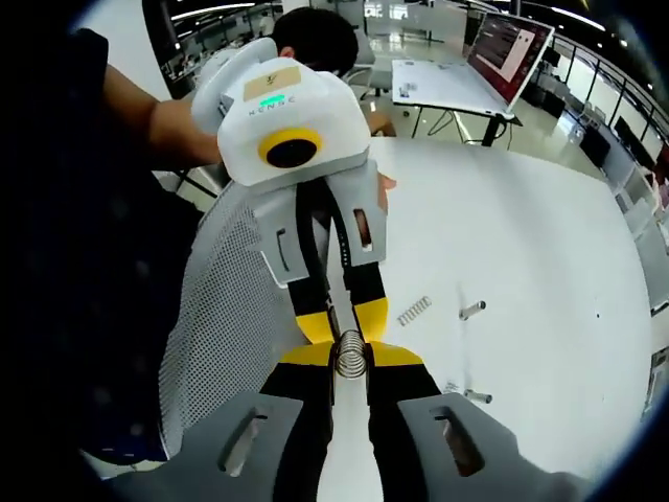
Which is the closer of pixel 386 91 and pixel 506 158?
pixel 506 158

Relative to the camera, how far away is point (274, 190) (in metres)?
0.129

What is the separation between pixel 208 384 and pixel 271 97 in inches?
9.48

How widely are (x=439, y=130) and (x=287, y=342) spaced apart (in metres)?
2.213

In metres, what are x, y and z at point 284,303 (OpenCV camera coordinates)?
(-0.081, 0.077, 0.291)

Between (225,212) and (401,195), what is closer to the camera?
(225,212)

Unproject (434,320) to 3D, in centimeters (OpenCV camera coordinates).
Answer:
(12.6, 10.2, 28.0)

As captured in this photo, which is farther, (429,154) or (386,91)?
(386,91)

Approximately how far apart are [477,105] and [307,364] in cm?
49.5

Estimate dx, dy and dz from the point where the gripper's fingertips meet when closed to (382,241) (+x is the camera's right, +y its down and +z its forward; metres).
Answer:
(0.019, -0.066, 0.009)

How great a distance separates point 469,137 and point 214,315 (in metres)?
2.313

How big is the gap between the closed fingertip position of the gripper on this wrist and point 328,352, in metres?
0.033

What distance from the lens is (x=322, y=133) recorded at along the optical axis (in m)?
0.081

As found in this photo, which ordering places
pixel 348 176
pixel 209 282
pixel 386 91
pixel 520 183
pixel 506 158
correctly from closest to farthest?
pixel 348 176 → pixel 209 282 → pixel 520 183 → pixel 506 158 → pixel 386 91

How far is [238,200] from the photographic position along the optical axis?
0.226 m

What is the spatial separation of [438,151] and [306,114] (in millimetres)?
497

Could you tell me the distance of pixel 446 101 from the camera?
1.091 ft

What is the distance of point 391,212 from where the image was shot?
1.242 feet

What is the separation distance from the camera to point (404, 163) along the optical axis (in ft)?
1.456

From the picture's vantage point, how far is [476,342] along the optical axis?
0.256 m

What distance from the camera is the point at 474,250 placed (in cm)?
32.9

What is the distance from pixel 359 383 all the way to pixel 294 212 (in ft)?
0.764

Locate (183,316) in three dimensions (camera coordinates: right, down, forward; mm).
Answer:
(-149, 64, 160)

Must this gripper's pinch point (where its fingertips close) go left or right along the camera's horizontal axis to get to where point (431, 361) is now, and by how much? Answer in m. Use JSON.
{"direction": "right", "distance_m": 0.113}

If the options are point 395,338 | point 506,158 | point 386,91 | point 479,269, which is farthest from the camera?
point 386,91

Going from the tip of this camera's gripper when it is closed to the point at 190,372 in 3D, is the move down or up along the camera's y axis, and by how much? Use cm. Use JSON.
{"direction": "down", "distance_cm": 5.8}

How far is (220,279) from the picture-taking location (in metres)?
0.204
